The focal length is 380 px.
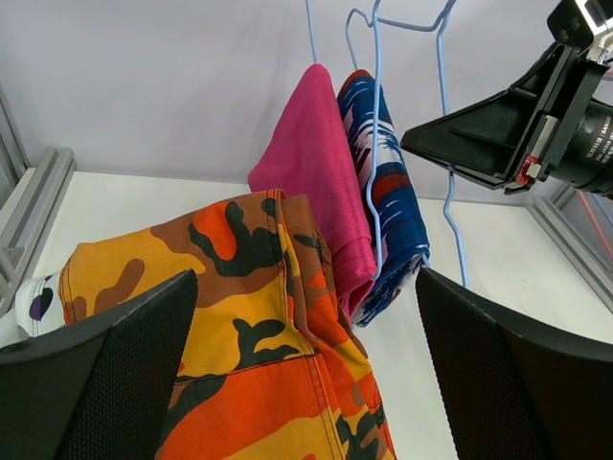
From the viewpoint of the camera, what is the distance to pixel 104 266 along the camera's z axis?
0.297 metres

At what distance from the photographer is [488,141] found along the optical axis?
27.5 centimetres

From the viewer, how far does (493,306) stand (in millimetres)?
102

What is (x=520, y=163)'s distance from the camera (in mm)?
258

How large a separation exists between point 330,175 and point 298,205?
6.6cm

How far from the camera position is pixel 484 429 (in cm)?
9.2

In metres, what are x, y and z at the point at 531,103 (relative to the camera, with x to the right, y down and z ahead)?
(0.159, -0.093, 0.266)

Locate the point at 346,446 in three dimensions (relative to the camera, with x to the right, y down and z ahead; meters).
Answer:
(0.029, 0.167, 0.291)

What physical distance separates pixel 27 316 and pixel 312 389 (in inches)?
10.87

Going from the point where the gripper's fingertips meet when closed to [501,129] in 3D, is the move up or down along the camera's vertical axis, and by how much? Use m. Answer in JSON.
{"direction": "up", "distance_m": 0.094}

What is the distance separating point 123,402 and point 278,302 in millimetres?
235

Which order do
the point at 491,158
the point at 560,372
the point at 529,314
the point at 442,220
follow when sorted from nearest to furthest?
the point at 560,372 → the point at 491,158 → the point at 529,314 → the point at 442,220

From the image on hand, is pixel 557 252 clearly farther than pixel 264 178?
Yes

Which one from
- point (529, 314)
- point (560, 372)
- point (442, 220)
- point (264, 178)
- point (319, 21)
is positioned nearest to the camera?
point (560, 372)

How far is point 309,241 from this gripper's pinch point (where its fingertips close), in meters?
0.165

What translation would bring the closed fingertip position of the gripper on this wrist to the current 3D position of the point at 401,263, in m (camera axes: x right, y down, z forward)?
(0.080, 0.008, 0.169)

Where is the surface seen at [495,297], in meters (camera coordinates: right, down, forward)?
(0.339, 0.117, 0.678)

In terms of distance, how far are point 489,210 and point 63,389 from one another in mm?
933

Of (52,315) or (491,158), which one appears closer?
(491,158)

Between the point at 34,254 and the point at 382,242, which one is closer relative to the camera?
the point at 382,242

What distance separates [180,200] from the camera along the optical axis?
678mm

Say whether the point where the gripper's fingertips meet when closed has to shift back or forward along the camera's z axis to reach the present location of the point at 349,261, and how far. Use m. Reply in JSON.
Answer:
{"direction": "forward", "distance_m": 0.184}

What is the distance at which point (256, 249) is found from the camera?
1.039ft

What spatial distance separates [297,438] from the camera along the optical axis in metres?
0.297

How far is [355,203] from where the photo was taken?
343mm

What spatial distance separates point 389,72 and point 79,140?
550mm

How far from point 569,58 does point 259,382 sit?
1.101 ft
